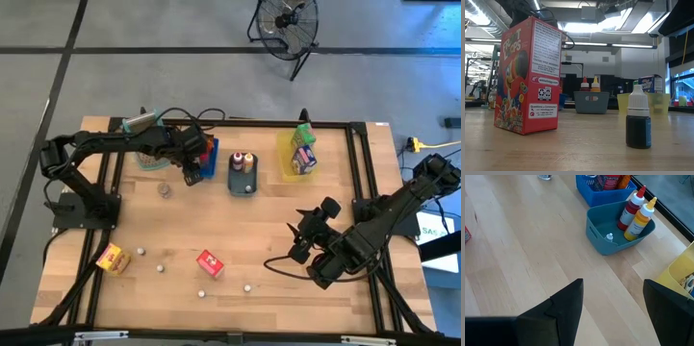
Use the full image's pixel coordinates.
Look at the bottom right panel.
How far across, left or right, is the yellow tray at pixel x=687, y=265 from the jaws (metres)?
Right: 0.217 m.
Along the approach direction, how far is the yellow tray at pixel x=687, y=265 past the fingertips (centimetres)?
Around 27.8 cm.
